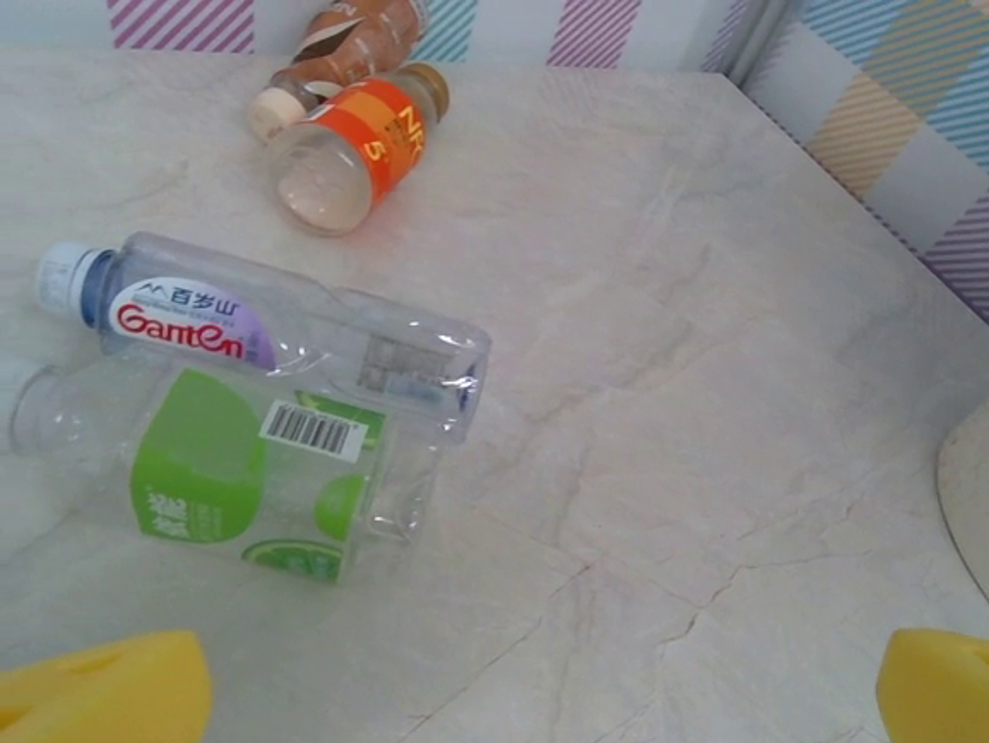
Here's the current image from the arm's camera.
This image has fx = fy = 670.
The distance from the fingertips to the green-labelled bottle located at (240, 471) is 16 cm.
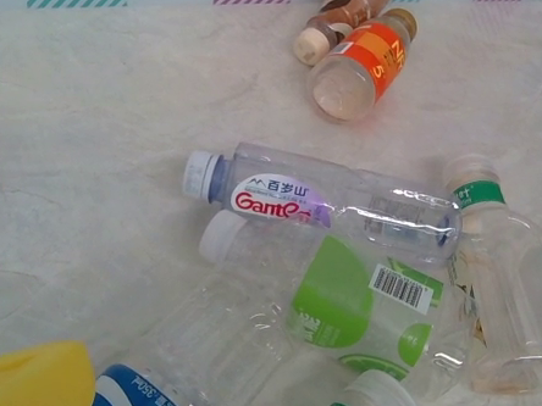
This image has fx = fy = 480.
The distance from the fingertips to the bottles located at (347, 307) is 16 cm.
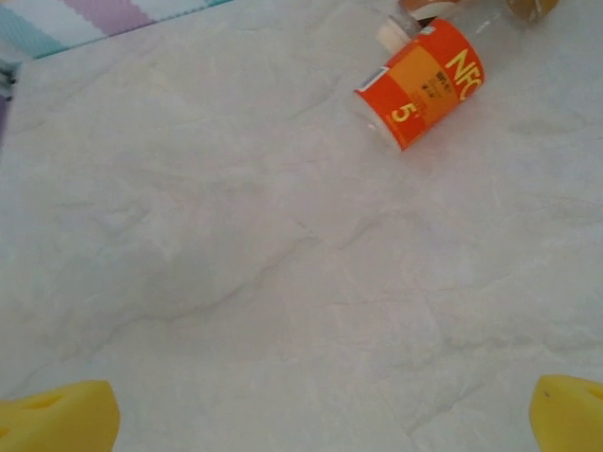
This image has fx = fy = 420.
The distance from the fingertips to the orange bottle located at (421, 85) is 24 cm.
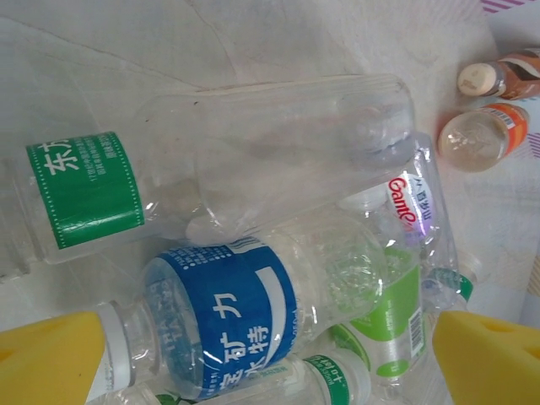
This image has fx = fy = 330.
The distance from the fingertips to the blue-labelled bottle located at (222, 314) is 3 cm.
